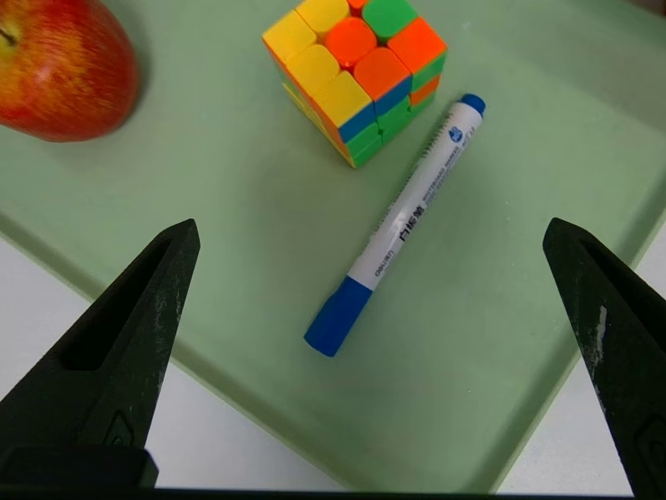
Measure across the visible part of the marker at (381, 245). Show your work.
Actual size ≈ 14.6 cm
Edge pixels: (316, 349), (477, 96)
Size in pixels = √((477 - 316)² + (349 - 96)²) = 300 px
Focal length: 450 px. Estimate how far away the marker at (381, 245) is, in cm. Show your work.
Distance = focal length × actual size / size in pixels = 450 × 14.6 / 300 = 21.9 cm
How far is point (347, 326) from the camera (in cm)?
21.8
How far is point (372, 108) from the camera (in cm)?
18.6
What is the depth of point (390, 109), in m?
0.20
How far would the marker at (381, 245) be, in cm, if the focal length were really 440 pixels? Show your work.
Distance = focal length × actual size / size in pixels = 440 × 14.6 / 300 = 21.4 cm
